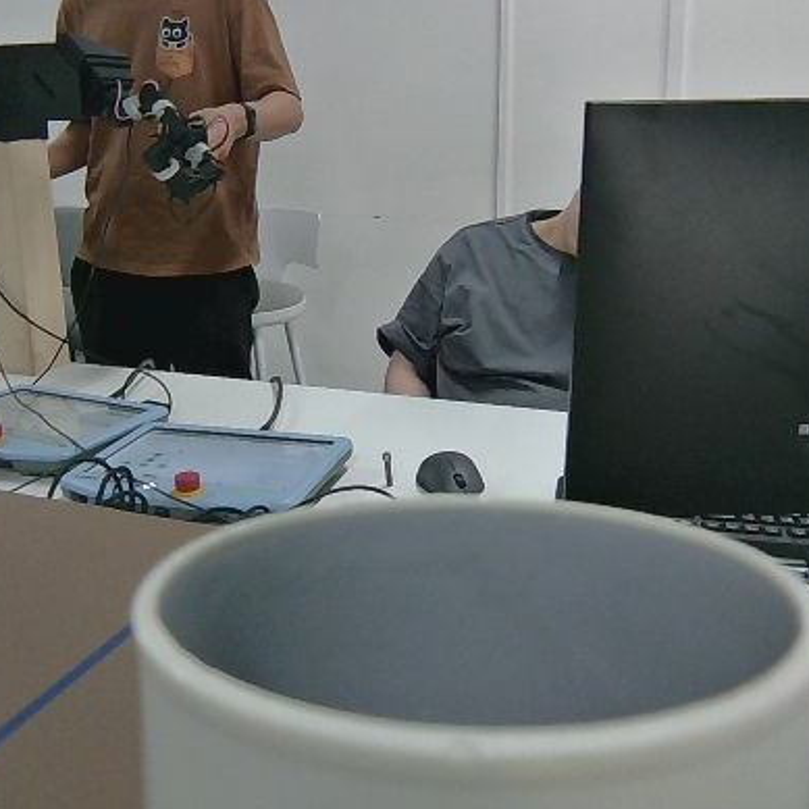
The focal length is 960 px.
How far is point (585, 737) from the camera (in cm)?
9.3
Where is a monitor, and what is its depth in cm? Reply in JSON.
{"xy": [787, 327], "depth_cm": 70.6}
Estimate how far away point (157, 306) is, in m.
1.992
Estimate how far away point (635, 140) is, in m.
0.670
